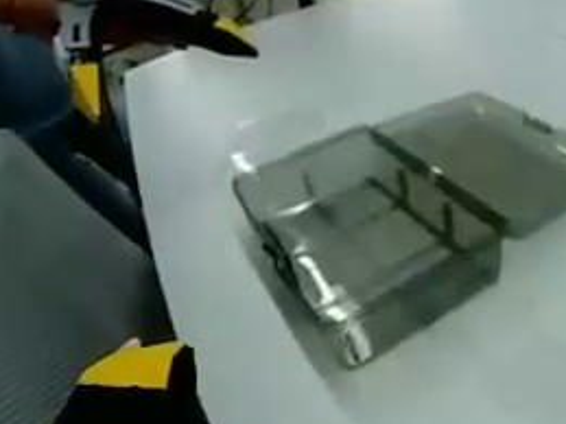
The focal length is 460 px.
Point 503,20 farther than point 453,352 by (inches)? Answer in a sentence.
I'd say 14.9 in.
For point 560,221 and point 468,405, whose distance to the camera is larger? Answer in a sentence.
Point 560,221 is the more distant one.
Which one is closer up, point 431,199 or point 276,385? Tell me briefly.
Should be point 276,385.
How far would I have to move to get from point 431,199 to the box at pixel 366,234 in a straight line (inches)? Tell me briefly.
Estimated: 2.1 in.
